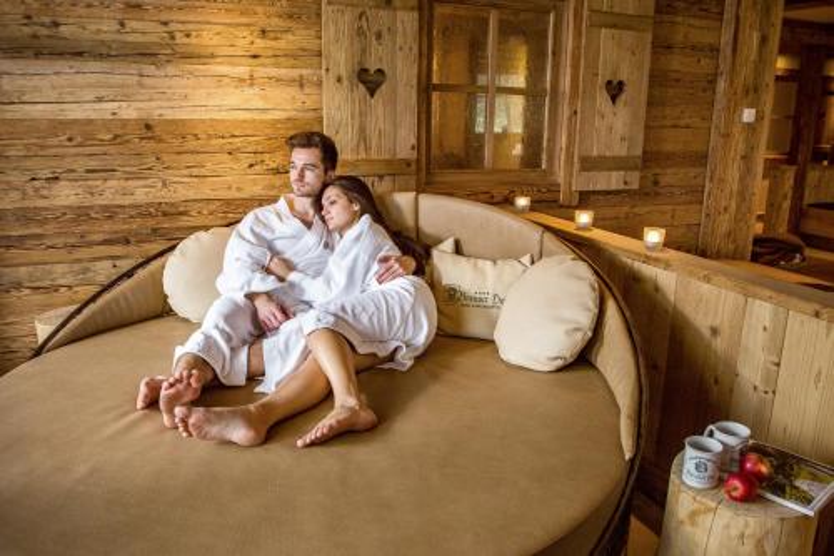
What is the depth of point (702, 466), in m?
1.55
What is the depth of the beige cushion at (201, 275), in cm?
251.6
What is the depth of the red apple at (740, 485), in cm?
149.6
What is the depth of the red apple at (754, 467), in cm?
152.3
